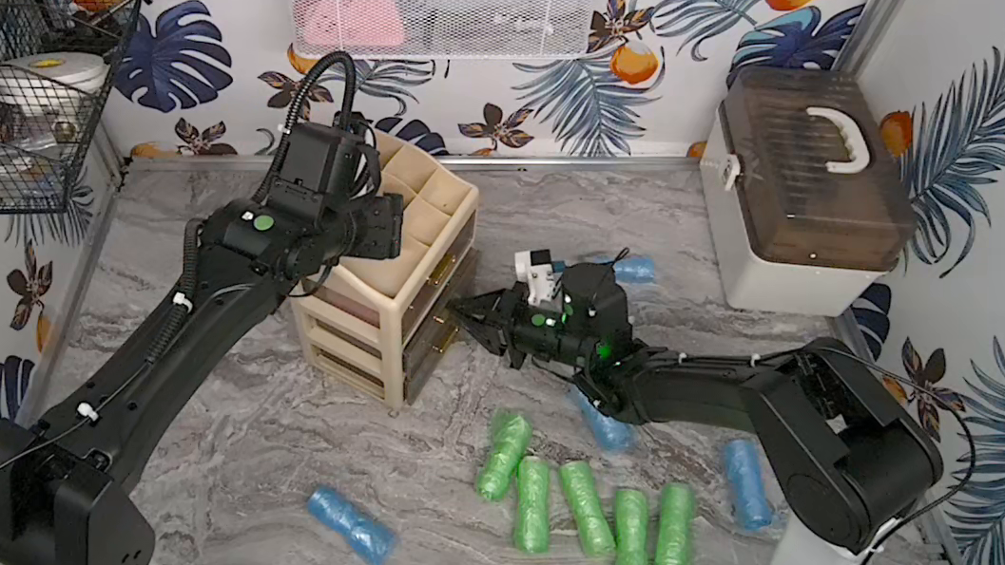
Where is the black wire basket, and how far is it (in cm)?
(0, 113), 95.8 cm
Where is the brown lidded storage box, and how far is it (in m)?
(805, 178), 1.006 m
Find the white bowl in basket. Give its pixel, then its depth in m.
(52, 84), 0.808 m
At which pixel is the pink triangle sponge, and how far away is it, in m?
(354, 13), 0.891 m
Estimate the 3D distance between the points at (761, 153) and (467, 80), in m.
0.457
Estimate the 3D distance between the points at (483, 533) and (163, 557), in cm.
38.0
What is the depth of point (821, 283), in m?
0.970
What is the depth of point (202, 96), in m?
1.187
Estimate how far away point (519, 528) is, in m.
0.837
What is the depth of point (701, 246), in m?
1.133
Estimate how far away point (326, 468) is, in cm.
90.3
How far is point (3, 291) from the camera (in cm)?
97.7
